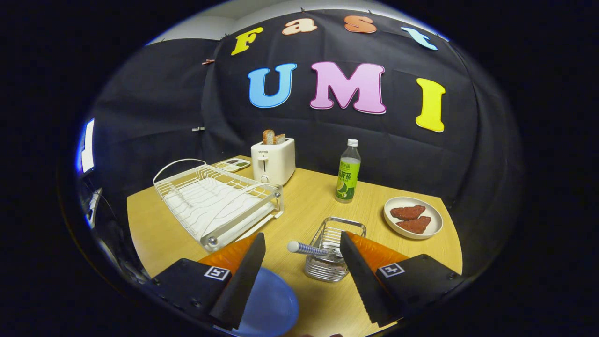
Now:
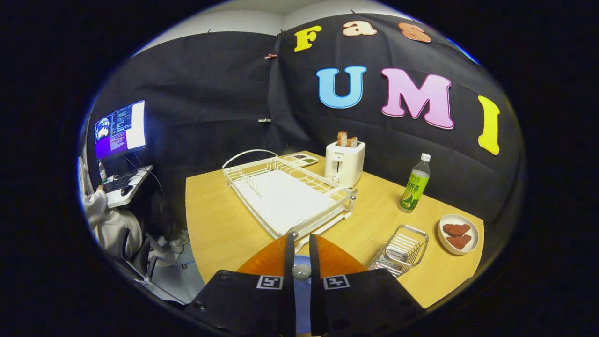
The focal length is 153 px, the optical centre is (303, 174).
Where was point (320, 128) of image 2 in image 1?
[251, 130]
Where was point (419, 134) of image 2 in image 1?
[350, 123]
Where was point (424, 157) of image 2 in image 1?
[351, 142]
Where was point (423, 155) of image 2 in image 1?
[349, 141]
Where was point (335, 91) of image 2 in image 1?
[264, 91]
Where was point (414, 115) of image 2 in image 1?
[343, 105]
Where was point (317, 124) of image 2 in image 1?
[249, 126]
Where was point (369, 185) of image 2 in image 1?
[303, 180]
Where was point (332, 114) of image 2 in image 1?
[263, 115]
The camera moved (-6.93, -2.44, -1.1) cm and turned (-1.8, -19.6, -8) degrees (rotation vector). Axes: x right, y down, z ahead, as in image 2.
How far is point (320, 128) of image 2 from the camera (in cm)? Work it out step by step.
Match in image 1: (251, 130)
Lens distortion: too large to triangulate
Depth by eye ≈ 82.7 cm
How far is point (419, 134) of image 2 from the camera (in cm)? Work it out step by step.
Match in image 1: (350, 123)
Lens distortion: too large to triangulate
Depth by eye ≈ 48.5 cm
